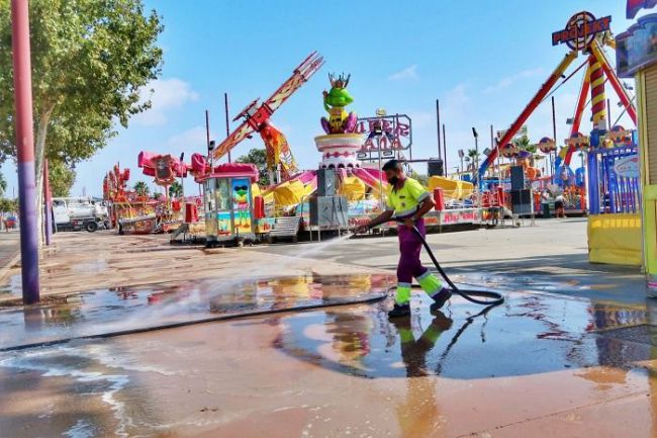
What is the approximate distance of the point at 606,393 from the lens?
12.7 feet

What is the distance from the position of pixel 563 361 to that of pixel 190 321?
4.20m

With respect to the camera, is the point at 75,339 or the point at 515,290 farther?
the point at 515,290

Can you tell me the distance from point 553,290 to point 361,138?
29847mm

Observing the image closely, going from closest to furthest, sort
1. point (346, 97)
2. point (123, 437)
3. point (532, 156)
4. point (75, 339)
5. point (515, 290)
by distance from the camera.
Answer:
1. point (123, 437)
2. point (75, 339)
3. point (515, 290)
4. point (346, 97)
5. point (532, 156)

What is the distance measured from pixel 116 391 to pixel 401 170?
3893mm

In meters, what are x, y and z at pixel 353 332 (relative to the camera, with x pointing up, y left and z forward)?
(-1.17, -0.26, 6.12)

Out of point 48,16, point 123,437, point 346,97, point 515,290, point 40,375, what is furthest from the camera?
point 346,97

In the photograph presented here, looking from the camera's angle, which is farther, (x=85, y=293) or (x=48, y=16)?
(x=48, y=16)

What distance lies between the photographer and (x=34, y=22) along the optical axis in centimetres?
1578

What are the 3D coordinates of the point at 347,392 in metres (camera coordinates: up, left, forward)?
(-1.21, -0.13, 4.12)

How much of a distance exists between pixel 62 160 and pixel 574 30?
30.6 m

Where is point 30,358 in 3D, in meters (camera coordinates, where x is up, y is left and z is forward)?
(-1.32, 2.81, 5.59)

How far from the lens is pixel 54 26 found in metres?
15.9

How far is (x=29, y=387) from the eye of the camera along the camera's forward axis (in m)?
4.57

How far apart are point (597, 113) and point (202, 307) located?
111ft

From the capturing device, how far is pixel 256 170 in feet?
74.5

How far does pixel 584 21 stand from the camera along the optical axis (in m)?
35.2

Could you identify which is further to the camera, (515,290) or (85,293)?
(85,293)

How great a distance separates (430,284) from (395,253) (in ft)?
29.6

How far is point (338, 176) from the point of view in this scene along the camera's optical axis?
93.6 ft

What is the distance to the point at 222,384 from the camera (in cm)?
446

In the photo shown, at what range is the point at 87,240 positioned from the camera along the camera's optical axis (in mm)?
35000
